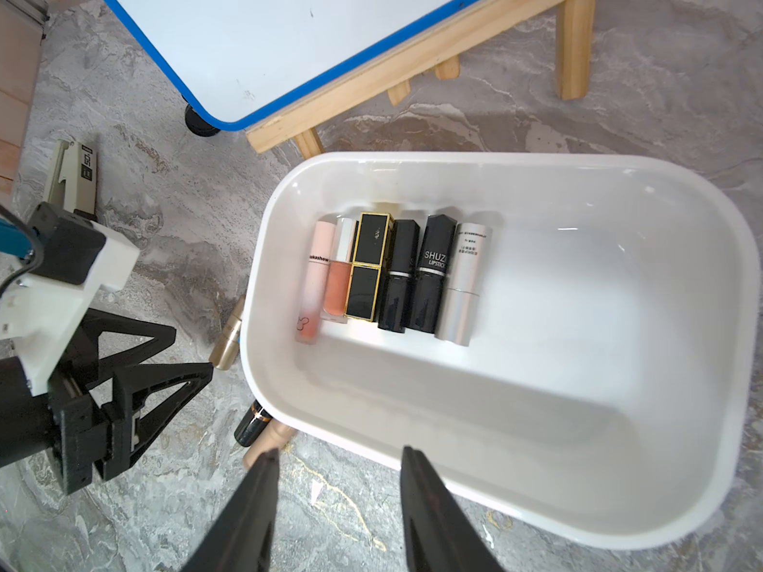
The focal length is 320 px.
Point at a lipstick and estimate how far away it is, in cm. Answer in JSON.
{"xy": [460, 300], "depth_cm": 20.8}
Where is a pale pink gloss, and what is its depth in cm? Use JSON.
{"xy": [318, 262], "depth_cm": 25.7}
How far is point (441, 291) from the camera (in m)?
0.218
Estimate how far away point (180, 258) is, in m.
0.348
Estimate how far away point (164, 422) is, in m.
0.225
